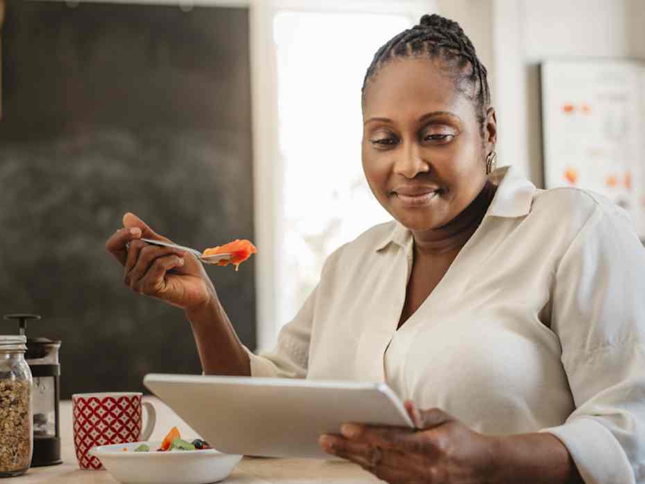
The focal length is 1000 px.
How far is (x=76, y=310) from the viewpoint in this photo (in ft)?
14.9

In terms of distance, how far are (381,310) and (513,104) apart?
2.96 m

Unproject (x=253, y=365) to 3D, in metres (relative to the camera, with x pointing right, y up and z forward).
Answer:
(-0.10, -0.17, 1.41)

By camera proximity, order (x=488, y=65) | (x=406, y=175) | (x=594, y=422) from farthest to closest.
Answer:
(x=488, y=65), (x=406, y=175), (x=594, y=422)

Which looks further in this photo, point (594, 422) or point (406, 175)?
point (406, 175)

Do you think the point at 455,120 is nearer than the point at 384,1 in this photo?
Yes

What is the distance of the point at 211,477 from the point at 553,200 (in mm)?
506

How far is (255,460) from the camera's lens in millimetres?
1172

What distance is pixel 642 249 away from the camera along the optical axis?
109 centimetres

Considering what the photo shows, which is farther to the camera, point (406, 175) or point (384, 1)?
point (384, 1)

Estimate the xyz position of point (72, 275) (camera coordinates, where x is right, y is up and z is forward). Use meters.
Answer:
(-1.14, -0.15, 4.54)

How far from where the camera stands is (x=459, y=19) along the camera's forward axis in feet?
14.0

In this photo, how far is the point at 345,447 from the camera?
82 cm

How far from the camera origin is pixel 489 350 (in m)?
1.06

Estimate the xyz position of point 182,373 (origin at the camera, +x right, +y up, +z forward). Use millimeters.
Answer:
(-642, -603, 4576)

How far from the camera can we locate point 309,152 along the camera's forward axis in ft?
14.8

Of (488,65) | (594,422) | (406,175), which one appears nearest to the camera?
(594,422)

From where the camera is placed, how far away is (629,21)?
4270mm

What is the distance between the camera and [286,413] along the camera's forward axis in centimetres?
83

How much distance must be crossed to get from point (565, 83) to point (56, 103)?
228cm

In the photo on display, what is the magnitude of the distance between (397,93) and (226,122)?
3612mm

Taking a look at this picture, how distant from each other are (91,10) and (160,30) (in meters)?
0.33

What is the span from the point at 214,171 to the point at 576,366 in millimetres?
3765
